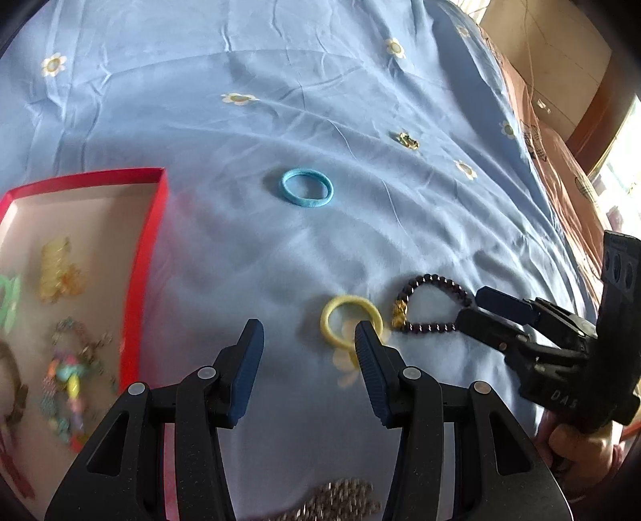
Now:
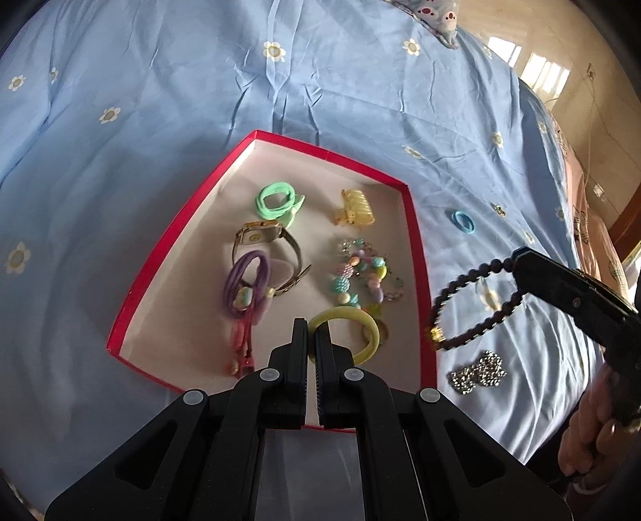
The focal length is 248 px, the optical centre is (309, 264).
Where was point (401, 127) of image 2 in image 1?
[226, 71]
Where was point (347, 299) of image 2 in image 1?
[56, 428]
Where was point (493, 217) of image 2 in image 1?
[389, 155]
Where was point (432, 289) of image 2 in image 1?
hidden
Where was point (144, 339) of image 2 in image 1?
out of view
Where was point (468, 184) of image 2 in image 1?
[344, 114]
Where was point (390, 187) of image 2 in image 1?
[147, 183]
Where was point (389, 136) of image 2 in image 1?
[204, 89]
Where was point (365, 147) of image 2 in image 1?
[141, 127]
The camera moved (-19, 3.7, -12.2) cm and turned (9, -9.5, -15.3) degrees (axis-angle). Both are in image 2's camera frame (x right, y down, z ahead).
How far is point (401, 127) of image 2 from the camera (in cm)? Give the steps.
In image 1: (226, 71)
Lens distortion: too large to triangulate
Depth ≈ 43.0 cm
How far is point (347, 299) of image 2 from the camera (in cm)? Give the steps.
In image 1: (56, 428)
Lens distortion: too large to triangulate
Depth ≈ 19.2 cm
